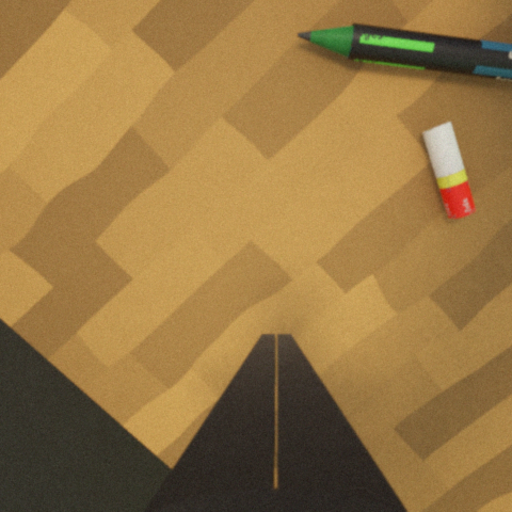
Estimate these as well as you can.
<question>Gripper pointing at the battery seen at x=449, y=171 with under 5 centimeters of offset from its axis? True or false?</question>
<answer>False.</answer>
<question>How far must I push the gripper forward so the fingertips line up with the marker seen at x=437, y=52? Answer in cm. Round it.</question>
<answer>7 centimeters.</answer>
<question>Would lining up on point x=473, y=433 mean heading right? True or false?</question>
<answer>True.</answer>
<question>i need the depth for the battery seen at x=449, y=171
Answer in cm. Round it.</question>
<answer>20 centimeters.</answer>
<question>Point x=434, y=374 — how far ahead of the fingertips along the approach axis? Answer in cm. Round it.</question>
<answer>9 centimeters.</answer>
<question>fingertips to point x=163, y=434 under 20 centimeters? True or false?</question>
<answer>True.</answer>
